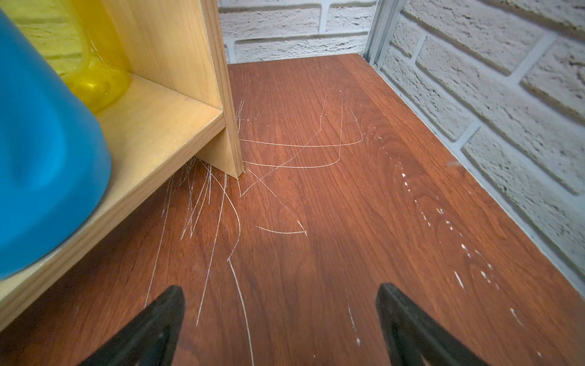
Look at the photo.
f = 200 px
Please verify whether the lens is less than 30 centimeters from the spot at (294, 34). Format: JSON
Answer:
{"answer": false}
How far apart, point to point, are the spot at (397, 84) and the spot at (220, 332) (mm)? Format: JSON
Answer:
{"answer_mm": 461}
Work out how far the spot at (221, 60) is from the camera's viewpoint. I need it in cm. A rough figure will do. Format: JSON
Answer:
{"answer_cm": 14}
